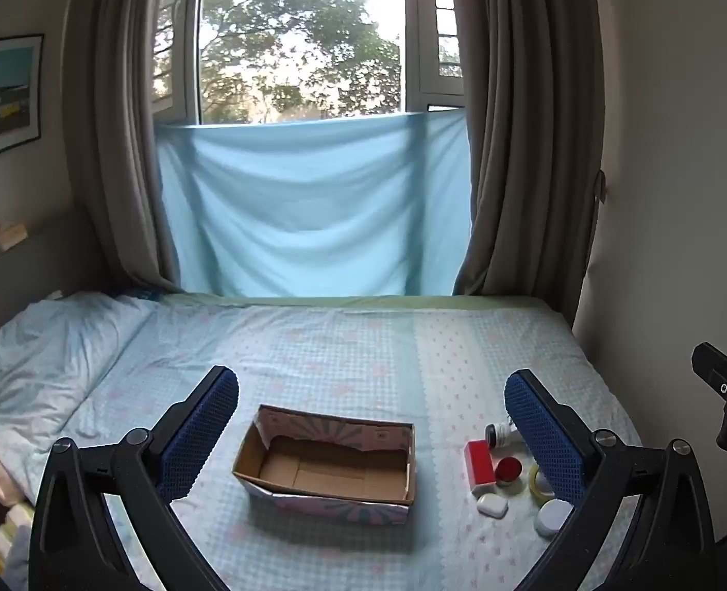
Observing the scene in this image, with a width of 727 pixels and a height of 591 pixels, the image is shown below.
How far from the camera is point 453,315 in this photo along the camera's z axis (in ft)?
3.287

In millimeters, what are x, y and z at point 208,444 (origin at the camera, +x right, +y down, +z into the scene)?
(-54, 52, 92)

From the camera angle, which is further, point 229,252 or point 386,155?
point 229,252

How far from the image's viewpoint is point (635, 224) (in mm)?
689

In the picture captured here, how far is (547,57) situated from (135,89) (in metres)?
1.462

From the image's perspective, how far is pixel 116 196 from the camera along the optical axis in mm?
906

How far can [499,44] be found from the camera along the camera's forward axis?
25.21 inches

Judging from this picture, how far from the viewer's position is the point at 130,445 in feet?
0.213

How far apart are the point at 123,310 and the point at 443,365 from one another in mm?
1129

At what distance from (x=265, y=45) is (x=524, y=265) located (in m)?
1.320

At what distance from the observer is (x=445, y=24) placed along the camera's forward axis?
32.13 inches

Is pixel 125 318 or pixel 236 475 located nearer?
pixel 236 475

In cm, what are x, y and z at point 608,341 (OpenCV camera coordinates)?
(84.4, 17.3, 84.6)

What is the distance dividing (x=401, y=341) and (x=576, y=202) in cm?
77.9

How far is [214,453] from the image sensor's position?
0.593m

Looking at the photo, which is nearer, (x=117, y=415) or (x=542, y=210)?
(x=117, y=415)

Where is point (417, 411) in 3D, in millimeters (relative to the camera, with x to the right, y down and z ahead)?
(125, 274, 702)

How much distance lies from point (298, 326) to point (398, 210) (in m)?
0.576

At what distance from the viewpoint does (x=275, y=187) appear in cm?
116.0

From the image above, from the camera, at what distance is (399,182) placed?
1.128 meters

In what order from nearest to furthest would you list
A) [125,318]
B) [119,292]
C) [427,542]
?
[427,542]
[125,318]
[119,292]

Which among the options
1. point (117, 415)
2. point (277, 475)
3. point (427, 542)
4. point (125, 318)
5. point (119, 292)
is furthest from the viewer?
point (119, 292)

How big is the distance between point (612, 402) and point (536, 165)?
2.486 feet
